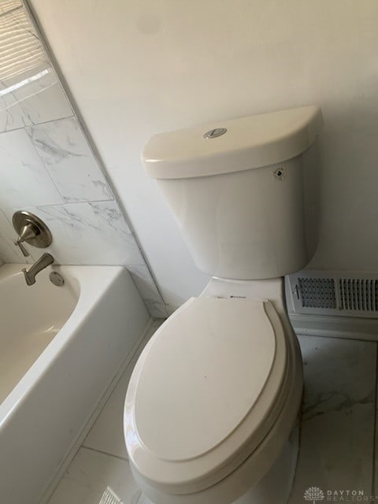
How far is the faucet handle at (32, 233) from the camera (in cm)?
137.6
